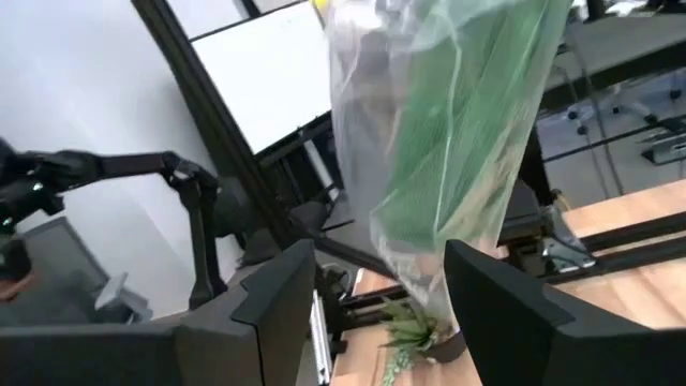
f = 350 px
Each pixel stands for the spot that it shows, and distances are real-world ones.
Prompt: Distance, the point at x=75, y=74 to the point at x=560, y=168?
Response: It comes to 346.8 centimeters.

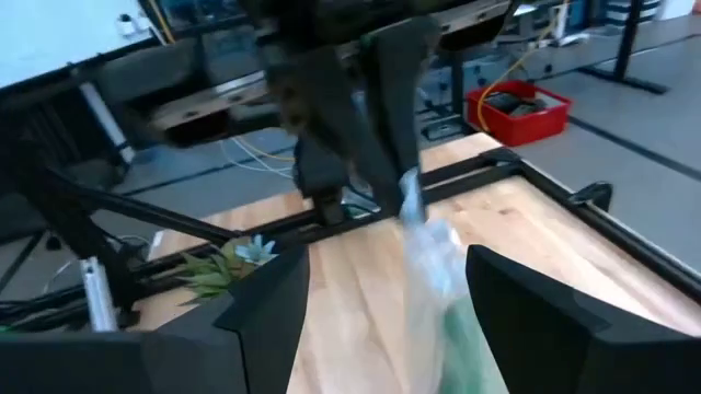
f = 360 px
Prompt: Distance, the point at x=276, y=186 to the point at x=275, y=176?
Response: It comes to 13.4 centimeters.

